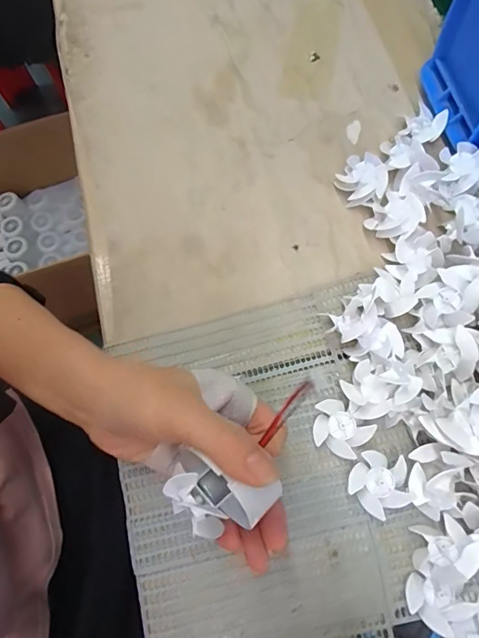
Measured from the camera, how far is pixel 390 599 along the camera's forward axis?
26.4 cm

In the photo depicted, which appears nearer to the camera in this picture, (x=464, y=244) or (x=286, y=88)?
(x=464, y=244)

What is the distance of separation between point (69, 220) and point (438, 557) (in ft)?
3.350

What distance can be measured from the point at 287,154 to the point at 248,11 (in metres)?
0.163

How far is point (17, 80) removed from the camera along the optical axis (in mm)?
1275

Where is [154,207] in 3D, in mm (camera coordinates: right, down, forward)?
(-69, -91, 345)

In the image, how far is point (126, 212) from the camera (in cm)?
34.2

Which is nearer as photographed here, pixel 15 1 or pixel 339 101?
pixel 339 101

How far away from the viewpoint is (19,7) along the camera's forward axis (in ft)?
2.426

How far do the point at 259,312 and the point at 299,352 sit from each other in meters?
0.043

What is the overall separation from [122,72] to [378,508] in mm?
414

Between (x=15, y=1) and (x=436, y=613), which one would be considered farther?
(x=15, y=1)

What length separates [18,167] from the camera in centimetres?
98.5

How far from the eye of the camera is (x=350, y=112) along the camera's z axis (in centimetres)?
36.6

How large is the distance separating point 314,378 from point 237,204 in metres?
0.154

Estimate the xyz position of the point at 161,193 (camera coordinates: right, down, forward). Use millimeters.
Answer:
(-63, -102, 346)

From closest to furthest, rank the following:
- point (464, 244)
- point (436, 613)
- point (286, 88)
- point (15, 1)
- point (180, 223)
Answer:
point (436, 613), point (464, 244), point (180, 223), point (286, 88), point (15, 1)

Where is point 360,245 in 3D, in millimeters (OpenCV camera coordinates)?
(95, -57, 332)

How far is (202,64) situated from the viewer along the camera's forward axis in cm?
39.2

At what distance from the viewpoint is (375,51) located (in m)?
0.383

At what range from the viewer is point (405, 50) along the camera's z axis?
0.375 meters

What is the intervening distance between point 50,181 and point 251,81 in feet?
2.734

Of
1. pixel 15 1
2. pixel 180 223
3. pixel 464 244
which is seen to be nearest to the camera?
pixel 464 244
